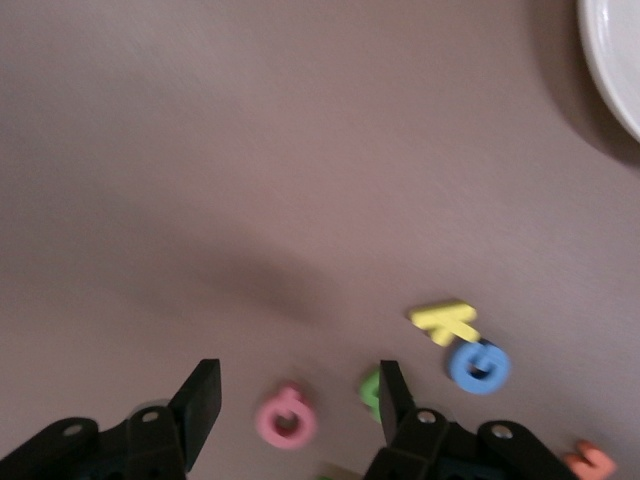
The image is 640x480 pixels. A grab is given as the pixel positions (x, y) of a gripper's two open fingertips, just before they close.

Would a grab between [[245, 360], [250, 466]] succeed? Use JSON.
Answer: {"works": false, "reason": "slips"}

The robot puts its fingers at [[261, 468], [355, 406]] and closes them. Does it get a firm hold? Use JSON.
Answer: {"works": false, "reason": "slips"}

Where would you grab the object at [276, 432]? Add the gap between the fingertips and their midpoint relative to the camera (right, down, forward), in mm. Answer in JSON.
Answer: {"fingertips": [[242, 411], [332, 420]], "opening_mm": 54, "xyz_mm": [-21, 102, 230]}

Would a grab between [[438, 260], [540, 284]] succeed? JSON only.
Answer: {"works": false, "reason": "misses"}

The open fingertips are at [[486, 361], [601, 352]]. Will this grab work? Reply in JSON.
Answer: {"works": false, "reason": "finger_hits_object"}

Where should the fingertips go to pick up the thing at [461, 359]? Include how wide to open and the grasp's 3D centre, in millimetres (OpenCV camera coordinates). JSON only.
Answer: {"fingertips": [[445, 288], [487, 396]], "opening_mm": 74, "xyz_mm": [84, 58, 224]}

